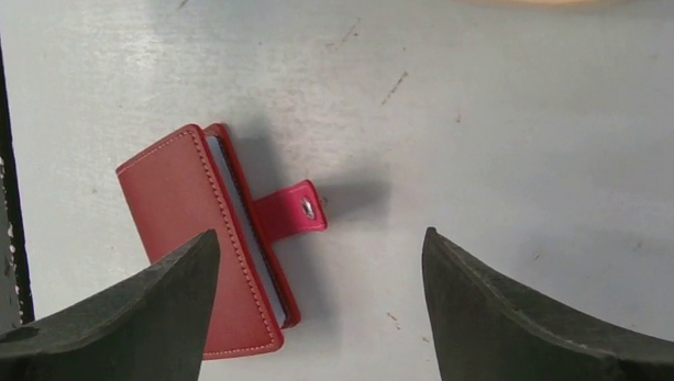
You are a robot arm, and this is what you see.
extra camera distance the spot at pixel <641, 182> compared to the spot at pixel <626, 345> = 0.081 m.
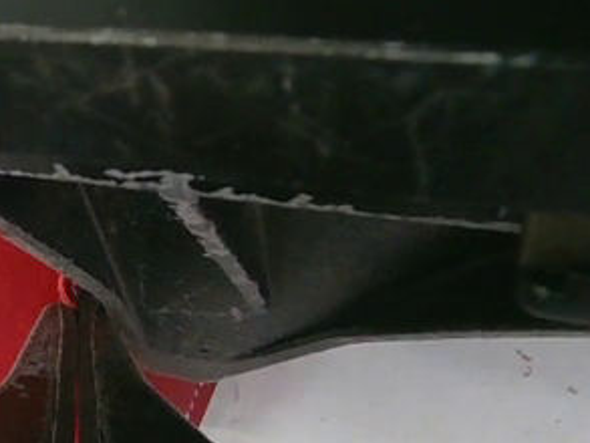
extra camera distance the spot at pixel <196, 349> compared to the spot at pixel <33, 415> = 0.039 m.
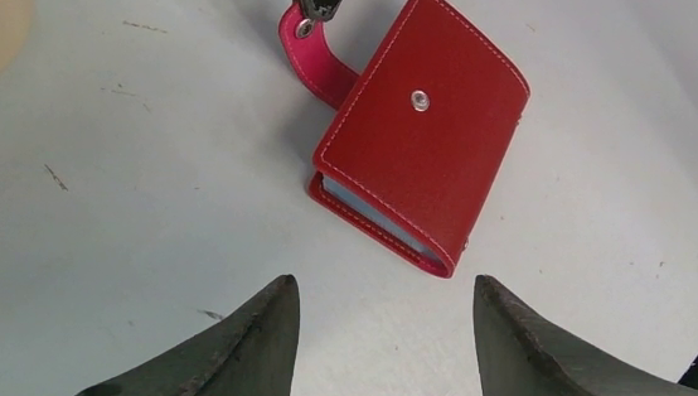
extra camera distance the spot at pixel <371, 23> compared to the spot at pixel <415, 211> = 0.047 m.
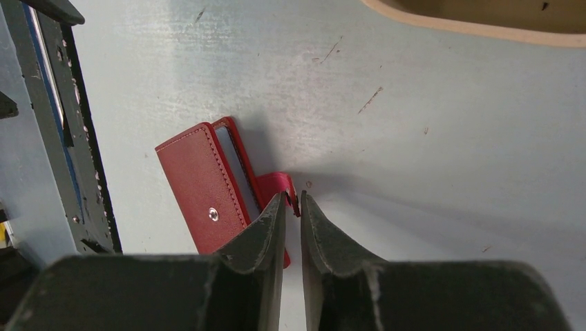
extra camera distance the spot at pixel <373, 19> compared to the spot at pixel <112, 301> = 0.090 m.
